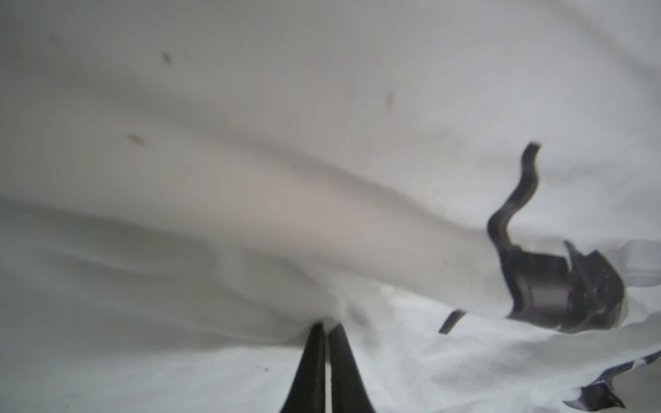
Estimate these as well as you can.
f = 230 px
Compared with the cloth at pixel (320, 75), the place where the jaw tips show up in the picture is lower.
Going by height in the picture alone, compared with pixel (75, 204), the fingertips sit lower.
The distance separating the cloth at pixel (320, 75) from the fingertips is 8.9 centimetres.
